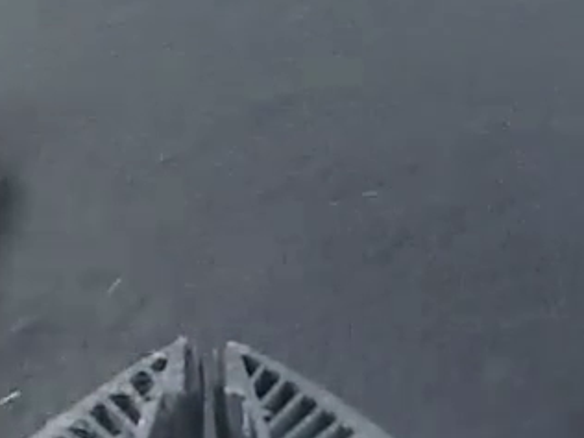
camera depth of the point at <475, 326> ... 9.2 inches
camera range to the point at <337, 292> ... 9.7 inches
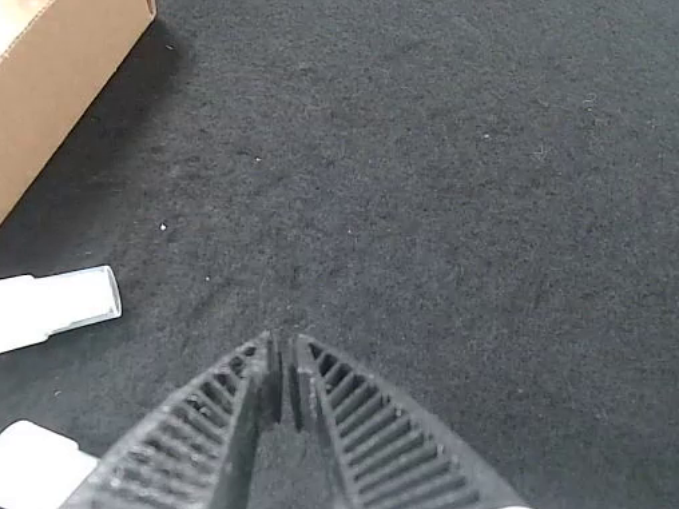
camera depth of the point at <223, 102> ... 11.5 inches
camera range to the point at <420, 182> ... 10.8 inches
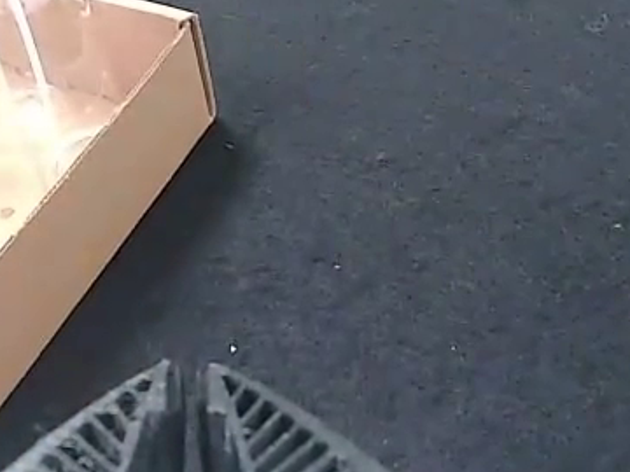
camera depth of the point at <177, 76> ... 10.5 inches
camera range to the point at <538, 329> ... 9.5 inches
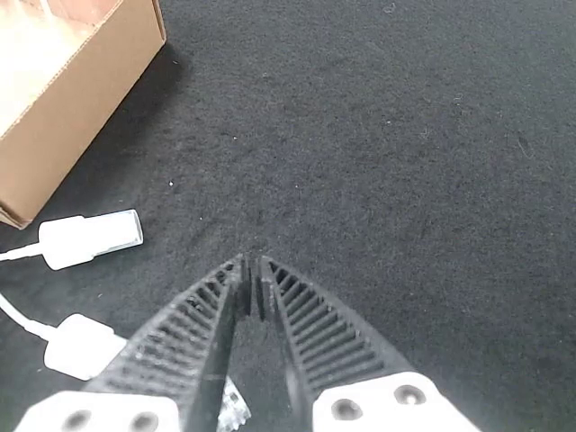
camera depth of the point at <493, 60> ... 12.6 inches
camera range to the point at <140, 202> ... 10.2 inches
